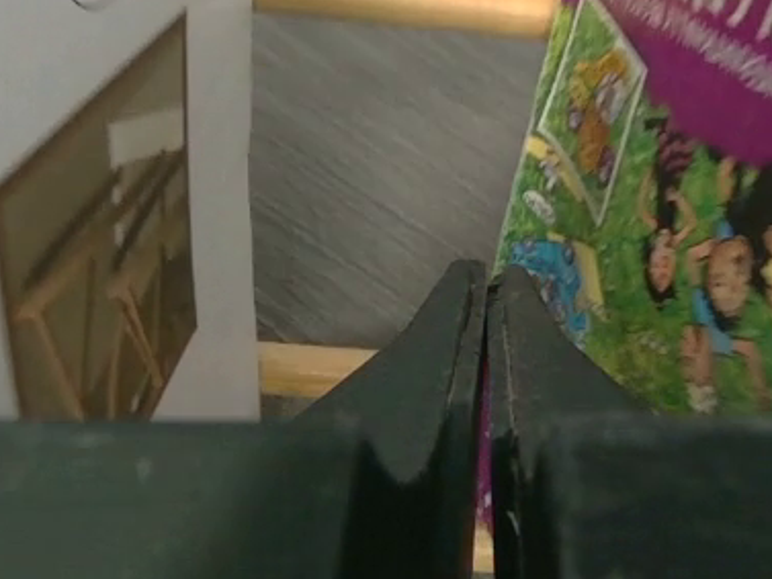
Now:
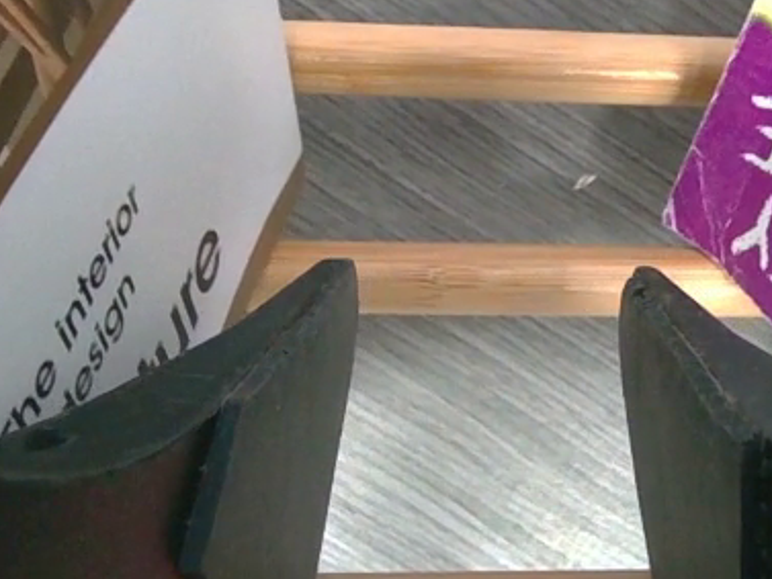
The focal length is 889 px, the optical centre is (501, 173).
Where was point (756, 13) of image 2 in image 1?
hidden
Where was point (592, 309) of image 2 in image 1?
hidden
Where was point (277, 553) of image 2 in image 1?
on the gripper
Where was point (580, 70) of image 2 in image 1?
hidden
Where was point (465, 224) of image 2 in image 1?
hidden
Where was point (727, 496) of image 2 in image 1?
on the gripper
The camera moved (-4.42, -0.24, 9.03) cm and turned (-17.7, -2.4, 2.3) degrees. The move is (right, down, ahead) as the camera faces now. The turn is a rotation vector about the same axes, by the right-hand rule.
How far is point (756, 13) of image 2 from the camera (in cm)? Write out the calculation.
In image 1: hidden, so can't triangulate
Depth by eye ≈ 15.9 cm
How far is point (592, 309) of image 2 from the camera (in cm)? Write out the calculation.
In image 1: hidden, so can't triangulate
Depth by eye ≈ 19.7 cm
